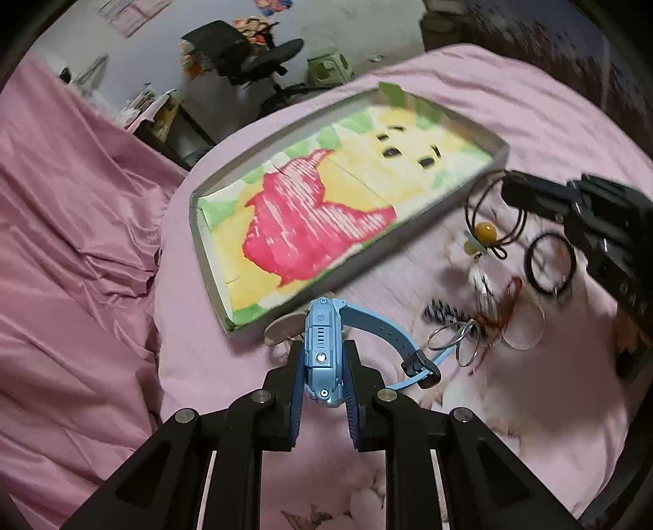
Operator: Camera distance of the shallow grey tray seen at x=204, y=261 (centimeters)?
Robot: It's about 25.2 cm away.
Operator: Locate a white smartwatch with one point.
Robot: I don't see any white smartwatch in this image.
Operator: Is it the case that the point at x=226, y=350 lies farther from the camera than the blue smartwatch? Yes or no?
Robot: Yes
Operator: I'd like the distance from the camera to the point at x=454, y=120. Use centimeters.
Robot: I'd say 24.1 cm.
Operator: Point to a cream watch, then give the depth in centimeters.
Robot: I don't see any cream watch in this image.
